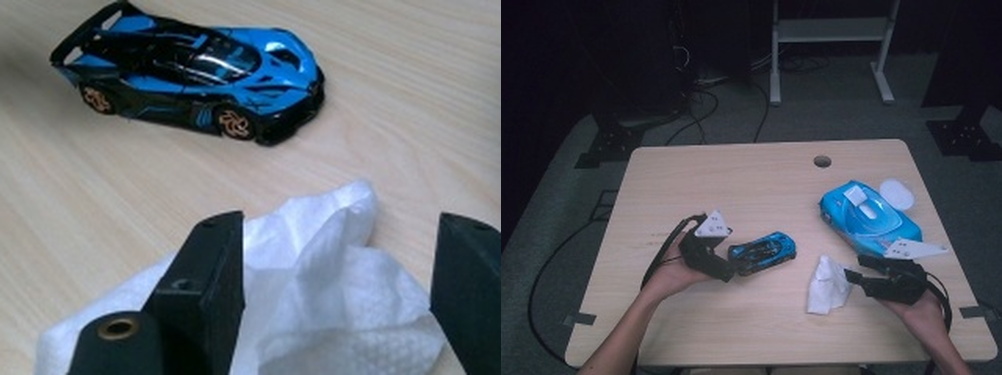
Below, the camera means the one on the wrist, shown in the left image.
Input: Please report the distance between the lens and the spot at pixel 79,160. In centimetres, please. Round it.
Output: 26cm
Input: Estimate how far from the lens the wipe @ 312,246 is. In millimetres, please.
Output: 160mm
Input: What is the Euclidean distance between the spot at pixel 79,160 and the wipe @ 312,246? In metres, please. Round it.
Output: 0.15m
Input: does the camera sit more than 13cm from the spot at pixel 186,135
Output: yes
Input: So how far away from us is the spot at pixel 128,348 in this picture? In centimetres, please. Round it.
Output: 6cm
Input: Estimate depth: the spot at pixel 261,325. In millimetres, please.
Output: 146mm
